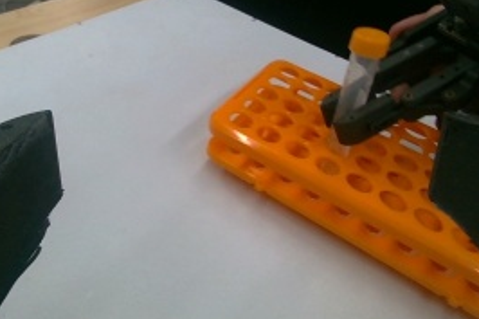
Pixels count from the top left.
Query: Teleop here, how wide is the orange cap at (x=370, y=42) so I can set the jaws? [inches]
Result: Approximately 0.8 inches.
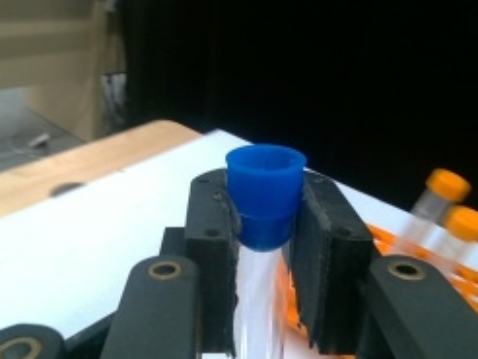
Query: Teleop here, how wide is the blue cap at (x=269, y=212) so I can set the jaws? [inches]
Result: Approximately 0.6 inches.
